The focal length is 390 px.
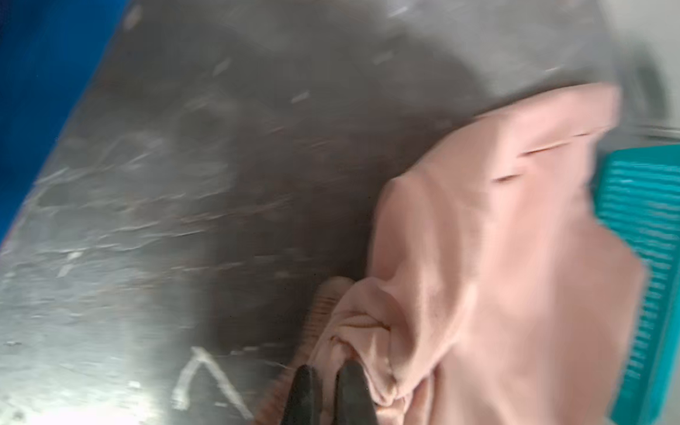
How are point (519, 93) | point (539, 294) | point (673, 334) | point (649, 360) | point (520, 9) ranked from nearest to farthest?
point (520, 9) < point (519, 93) < point (539, 294) < point (649, 360) < point (673, 334)

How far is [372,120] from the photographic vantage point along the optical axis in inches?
8.15

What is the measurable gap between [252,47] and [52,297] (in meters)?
0.107

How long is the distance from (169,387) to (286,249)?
0.230ft

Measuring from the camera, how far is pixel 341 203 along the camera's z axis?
20.6 cm

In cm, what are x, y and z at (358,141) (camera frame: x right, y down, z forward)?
(0.9, -3.5, 20.4)

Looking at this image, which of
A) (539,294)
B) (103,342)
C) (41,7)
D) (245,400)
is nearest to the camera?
(41,7)

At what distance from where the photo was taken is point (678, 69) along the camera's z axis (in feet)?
1.721

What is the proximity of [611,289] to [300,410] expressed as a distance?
414 millimetres

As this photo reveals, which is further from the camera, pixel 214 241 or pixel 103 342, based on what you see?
pixel 214 241

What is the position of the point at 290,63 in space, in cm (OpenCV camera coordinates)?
(-2.2, -6.1, 16.4)

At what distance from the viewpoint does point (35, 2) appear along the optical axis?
7.2 cm

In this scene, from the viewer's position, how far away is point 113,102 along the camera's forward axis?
122 millimetres

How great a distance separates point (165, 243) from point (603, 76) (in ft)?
1.676

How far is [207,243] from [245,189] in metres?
0.025

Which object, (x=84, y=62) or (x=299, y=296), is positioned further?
(x=299, y=296)

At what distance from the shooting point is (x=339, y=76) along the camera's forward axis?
0.184 metres

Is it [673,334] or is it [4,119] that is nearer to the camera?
[4,119]

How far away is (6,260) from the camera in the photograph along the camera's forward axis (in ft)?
0.377

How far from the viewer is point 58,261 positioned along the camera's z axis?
0.124 meters

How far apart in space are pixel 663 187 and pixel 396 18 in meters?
0.442

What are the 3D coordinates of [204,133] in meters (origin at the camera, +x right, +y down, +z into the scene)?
(-0.052, -0.029, 0.146)

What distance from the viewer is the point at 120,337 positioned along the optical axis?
0.144 meters
